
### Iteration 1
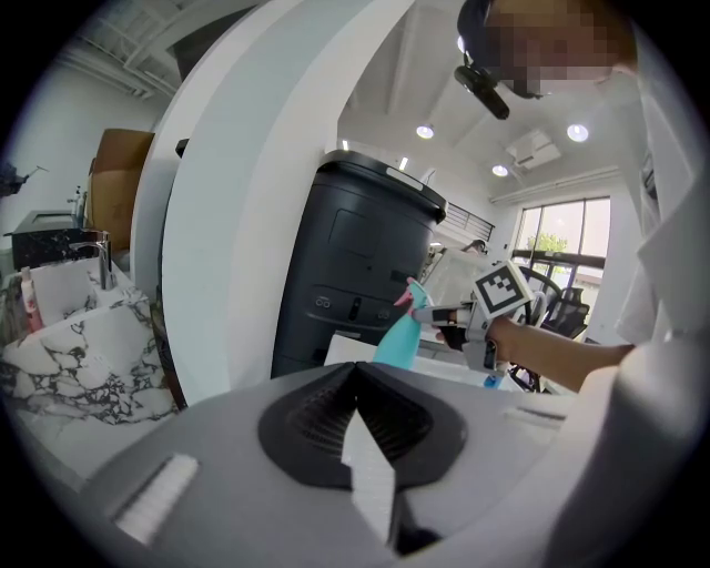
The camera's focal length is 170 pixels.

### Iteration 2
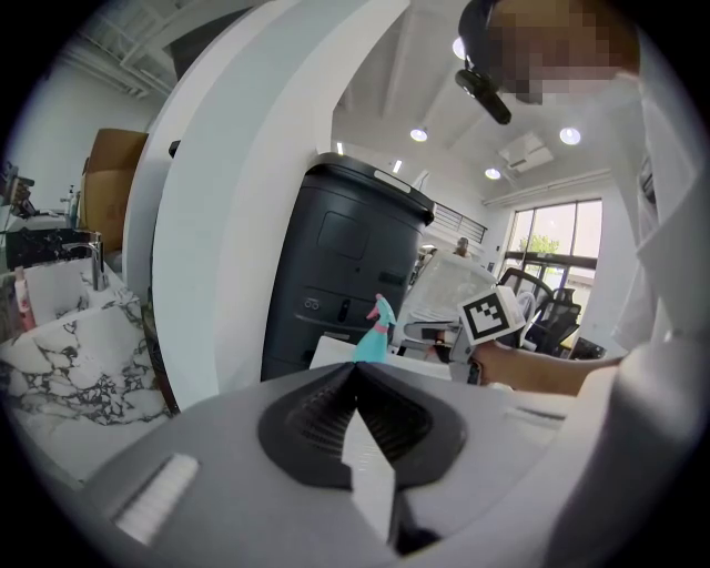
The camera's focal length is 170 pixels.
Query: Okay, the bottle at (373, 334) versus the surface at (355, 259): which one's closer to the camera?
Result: It's the bottle at (373, 334).
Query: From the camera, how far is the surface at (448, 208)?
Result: Close to 17.9 feet.
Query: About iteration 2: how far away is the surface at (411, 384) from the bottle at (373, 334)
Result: Just about 1.0 feet.
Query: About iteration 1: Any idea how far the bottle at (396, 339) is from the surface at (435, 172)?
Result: It's about 22.1 feet.
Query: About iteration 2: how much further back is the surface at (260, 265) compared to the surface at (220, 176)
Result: Roughly 0.6 feet.
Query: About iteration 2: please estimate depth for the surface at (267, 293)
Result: The surface at (267, 293) sits about 1.5 feet away.
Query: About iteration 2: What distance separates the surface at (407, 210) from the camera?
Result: 1.9 feet, roughly.
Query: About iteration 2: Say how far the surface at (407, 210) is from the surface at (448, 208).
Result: I get 20.8 feet.
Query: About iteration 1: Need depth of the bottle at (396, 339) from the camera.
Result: 1.1 feet, roughly.
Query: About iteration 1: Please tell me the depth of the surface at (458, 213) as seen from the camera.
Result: That's 17.6 feet.
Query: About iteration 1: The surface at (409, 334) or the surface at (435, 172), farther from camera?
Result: The surface at (435, 172) is the farther one.
